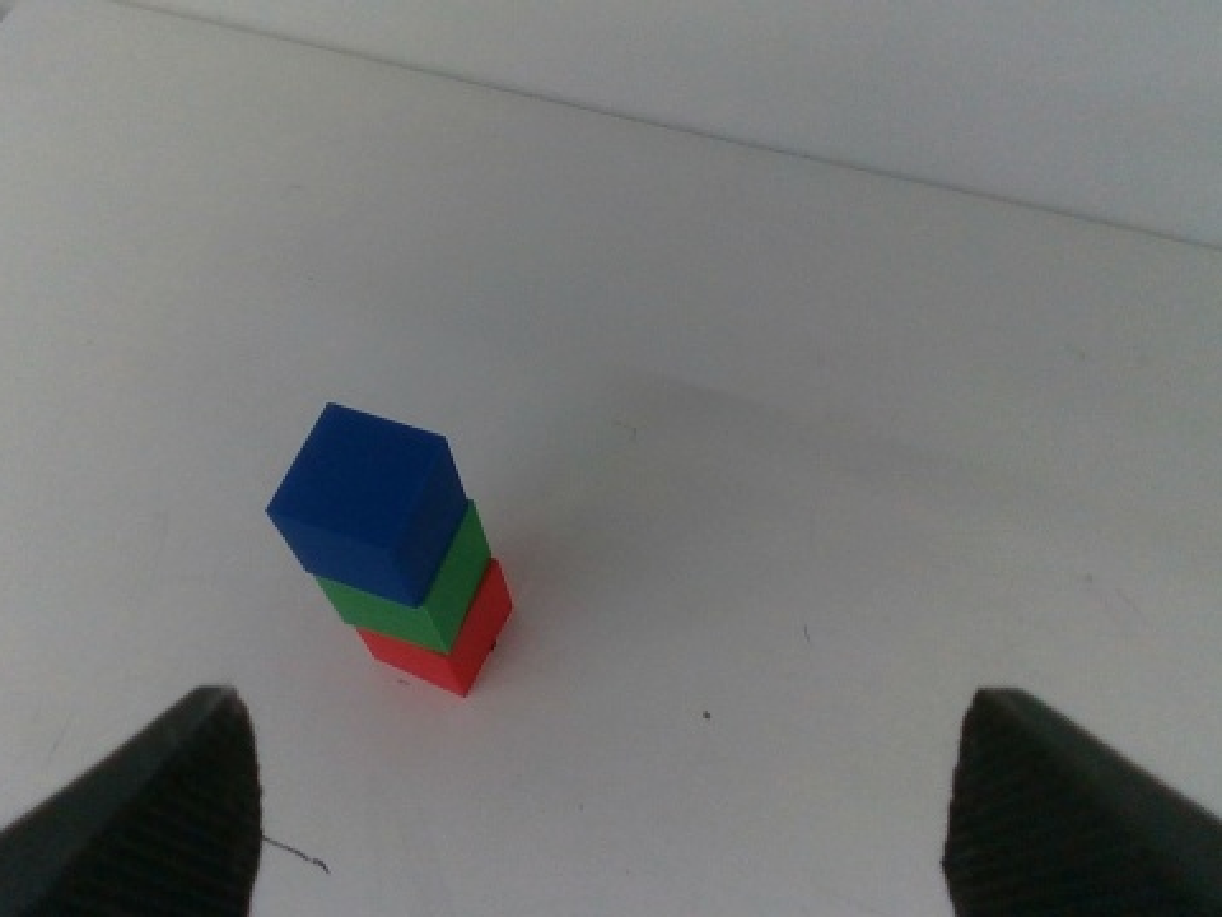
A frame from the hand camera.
Operator: Hey, how wide's the blue cube at (367, 508), in inches?
Robot: 2.6 in
Operator: Depth to the blue cube at (367, 508), please. Answer in inches.
Robot: 16.1 in
